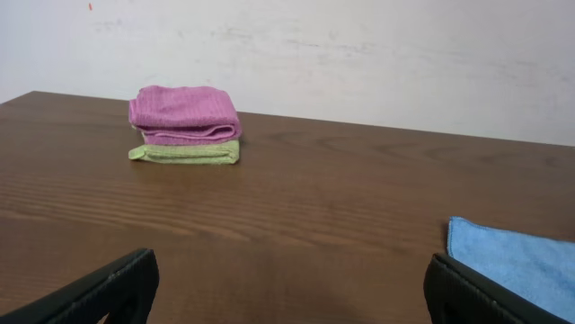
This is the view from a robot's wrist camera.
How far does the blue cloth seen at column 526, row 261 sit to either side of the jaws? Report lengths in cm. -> right by 27 cm
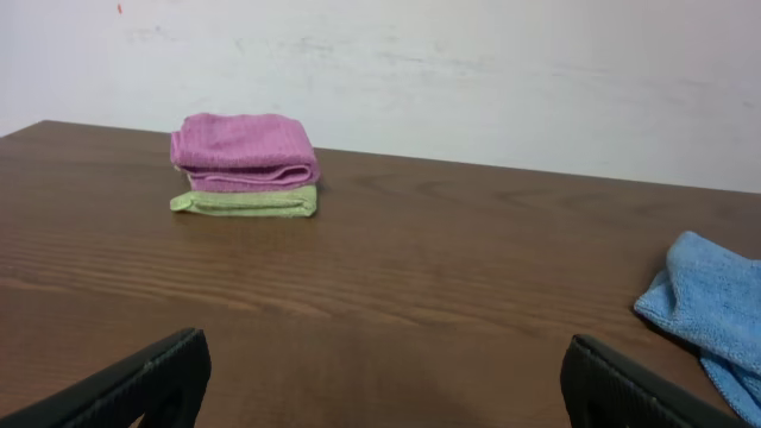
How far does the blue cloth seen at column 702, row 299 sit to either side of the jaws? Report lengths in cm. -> right by 29 cm
